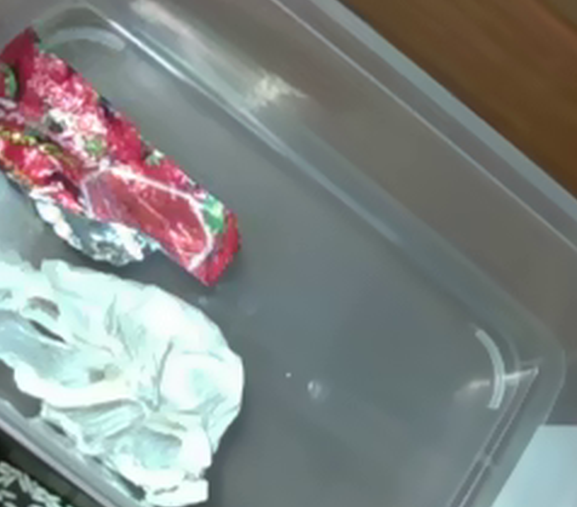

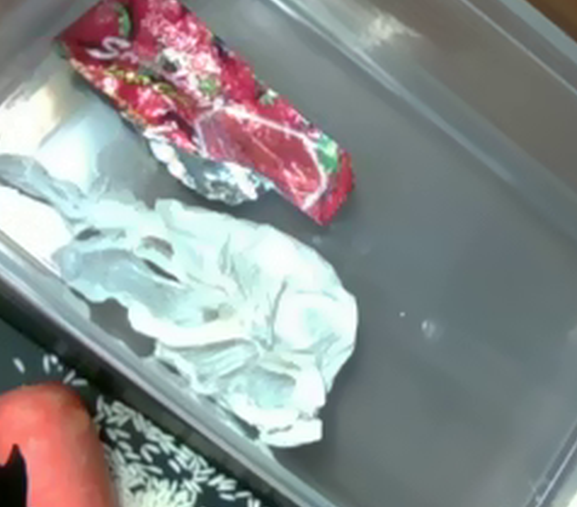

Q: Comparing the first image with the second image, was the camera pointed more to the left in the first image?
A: no
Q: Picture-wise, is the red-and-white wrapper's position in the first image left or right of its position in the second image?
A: left
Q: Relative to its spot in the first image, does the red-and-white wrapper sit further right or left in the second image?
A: right
